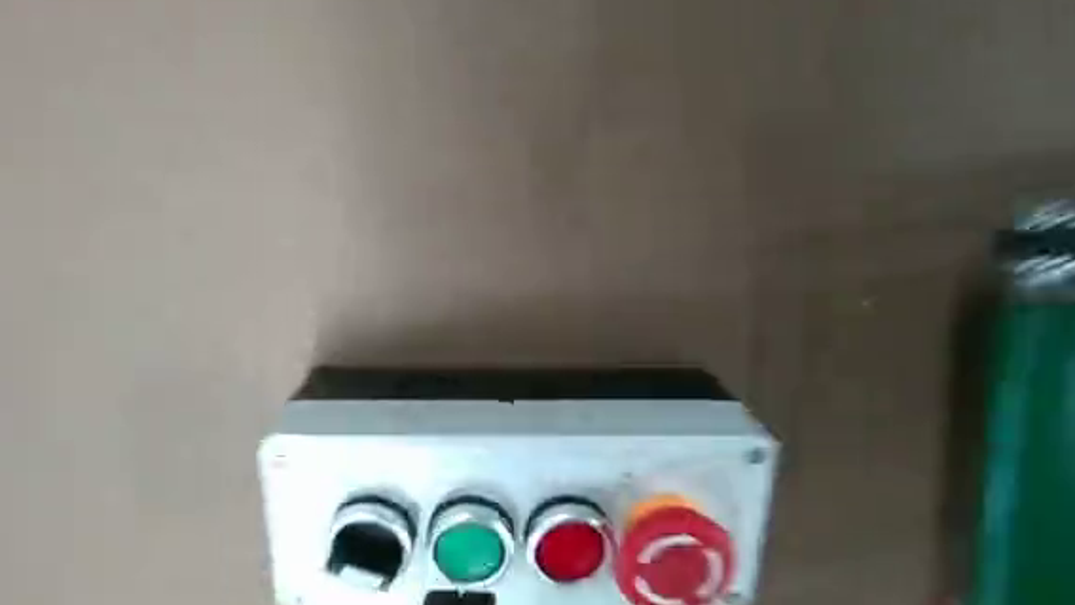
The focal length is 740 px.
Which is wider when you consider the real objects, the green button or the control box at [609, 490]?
The control box.
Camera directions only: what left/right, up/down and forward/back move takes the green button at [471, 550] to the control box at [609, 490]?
1.8 inches right / 0.8 inches up / 0.2 inches forward.
